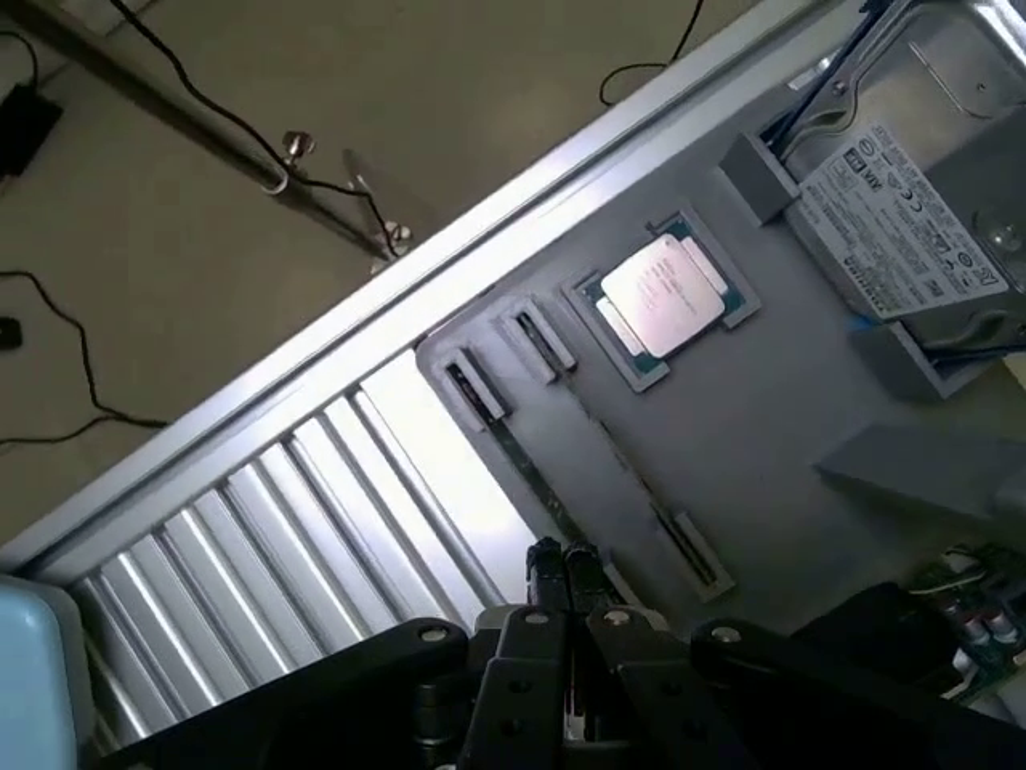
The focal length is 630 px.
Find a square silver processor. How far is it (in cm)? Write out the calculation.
Location: (661, 292)
Edges: (635, 255), (693, 338)
Apparent size = sqrt((693 - 635)**2 + (338 - 255)**2) = 101 px
True size ~ 4.2 cm
Depth = focal length * true size / apparent size = 630 * 4.2 / 101 = 26.2 cm
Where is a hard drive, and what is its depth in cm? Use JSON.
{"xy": [903, 156], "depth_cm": 17.8}
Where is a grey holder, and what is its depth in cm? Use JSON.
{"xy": [763, 185], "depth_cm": 25.0}
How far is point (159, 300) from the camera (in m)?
1.183
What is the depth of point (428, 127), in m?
1.155
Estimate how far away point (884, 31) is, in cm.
15.8
